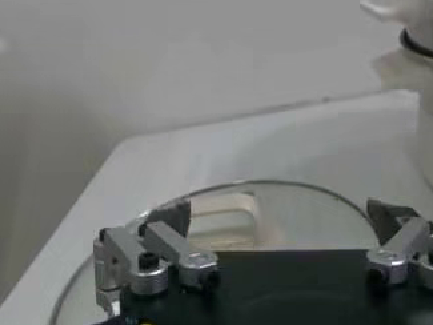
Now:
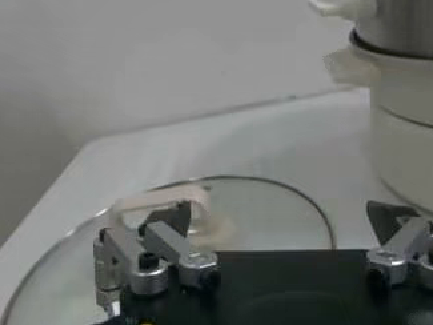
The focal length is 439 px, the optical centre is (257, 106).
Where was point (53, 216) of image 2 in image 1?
[92, 218]
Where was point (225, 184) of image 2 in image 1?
[267, 189]
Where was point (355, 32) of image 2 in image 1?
[405, 34]
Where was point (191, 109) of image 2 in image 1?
[224, 110]
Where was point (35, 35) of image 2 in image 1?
[70, 34]
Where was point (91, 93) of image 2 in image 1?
[124, 93]
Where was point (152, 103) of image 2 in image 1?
[185, 103]
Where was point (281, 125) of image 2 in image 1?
[318, 128]
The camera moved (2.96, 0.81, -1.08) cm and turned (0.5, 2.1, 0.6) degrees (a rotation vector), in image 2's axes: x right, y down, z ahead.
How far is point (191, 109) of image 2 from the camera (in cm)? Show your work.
Same point in image 1: (224, 110)
Lens distortion: small
With the camera's turn undone = (224, 110) rotated by (-0.5, -2.1, -0.6) degrees = (208, 114)
Disparity in x = 208 - 191 = 17 px
Pixels from centre = 208 - 257 = -49 px
Depth = (focal length × move right - pixels from centre × move ahead) / disparity = (439 × 2.96 - (-49) × (-1.08)) / 17 = (1299.44 - 52.92) / 17 = 1246.52 / 17 = 73.3 cm
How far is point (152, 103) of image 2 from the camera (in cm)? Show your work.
Same point in image 1: (185, 103)
Lens distortion: small
With the camera's turn undone = (185, 103) rotated by (-0.5, -2.1, -0.6) degrees = (168, 108)
Disparity in x = 168 - 152 = 16 px
Pixels from centre = 168 - 257 = -89 px
Depth = (focal length × move right - pixels from centre × move ahead) / disparity = (439 × 2.96 - (-89) × (-1.08)) / 16 = (1299.44 - 96.12) / 16 = 1203.32 / 16 = 75.2 cm
